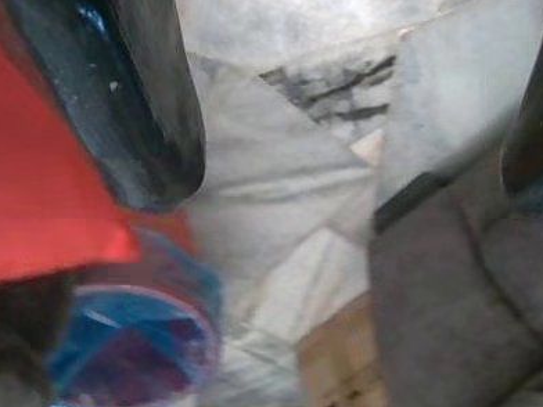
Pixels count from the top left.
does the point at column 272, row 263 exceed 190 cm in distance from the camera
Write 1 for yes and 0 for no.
0
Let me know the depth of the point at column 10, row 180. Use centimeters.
33.4 cm.
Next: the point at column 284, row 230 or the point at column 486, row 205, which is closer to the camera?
The point at column 486, row 205.
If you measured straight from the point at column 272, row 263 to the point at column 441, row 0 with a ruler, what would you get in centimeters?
55.0 cm.
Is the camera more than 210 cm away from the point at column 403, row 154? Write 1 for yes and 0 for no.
0
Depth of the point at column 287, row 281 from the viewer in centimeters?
108.3 cm.
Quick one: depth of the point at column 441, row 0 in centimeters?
76.9 cm.
